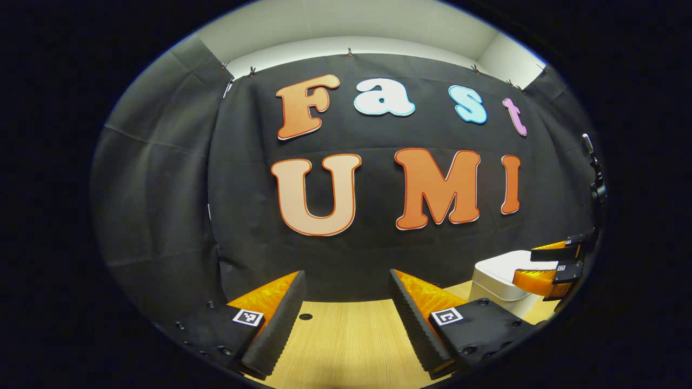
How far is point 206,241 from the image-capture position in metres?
0.41

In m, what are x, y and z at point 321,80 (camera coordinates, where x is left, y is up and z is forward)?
(0.089, 0.501, 0.500)

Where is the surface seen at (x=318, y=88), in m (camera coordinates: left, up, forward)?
(0.098, 0.455, 0.502)

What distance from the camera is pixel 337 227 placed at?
52.4 centimetres

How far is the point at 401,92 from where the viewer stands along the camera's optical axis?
1.589 ft

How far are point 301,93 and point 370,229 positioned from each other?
0.60m

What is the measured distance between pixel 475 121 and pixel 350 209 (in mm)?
632

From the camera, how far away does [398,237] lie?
53.0cm

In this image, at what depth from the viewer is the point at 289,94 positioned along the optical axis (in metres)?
0.51

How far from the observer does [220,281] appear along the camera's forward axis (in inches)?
16.04

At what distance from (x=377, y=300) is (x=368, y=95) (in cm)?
83.6

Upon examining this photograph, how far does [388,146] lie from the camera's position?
1.683 ft

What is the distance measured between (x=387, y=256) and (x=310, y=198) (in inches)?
12.97

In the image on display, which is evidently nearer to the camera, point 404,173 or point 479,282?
point 479,282

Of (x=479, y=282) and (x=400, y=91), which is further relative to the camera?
(x=400, y=91)

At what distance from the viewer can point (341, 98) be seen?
0.51 m

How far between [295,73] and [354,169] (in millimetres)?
541

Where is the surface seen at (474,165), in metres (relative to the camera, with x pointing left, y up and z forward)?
(-0.486, 0.145, 0.508)

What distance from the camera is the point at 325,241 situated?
0.54 meters

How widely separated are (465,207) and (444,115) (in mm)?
387
